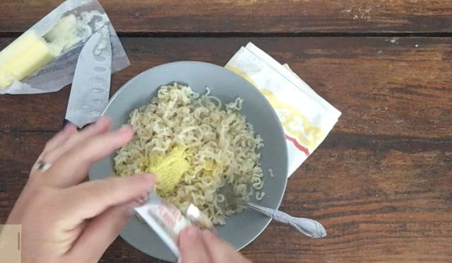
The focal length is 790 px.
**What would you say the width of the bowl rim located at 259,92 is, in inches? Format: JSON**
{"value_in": 8.4}

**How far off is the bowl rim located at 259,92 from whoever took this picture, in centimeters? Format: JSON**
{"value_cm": 84.6}

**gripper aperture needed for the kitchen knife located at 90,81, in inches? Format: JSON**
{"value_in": 1.6}

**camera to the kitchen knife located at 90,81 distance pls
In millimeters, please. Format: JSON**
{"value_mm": 886}

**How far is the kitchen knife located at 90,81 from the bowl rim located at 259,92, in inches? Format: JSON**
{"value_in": 7.6}

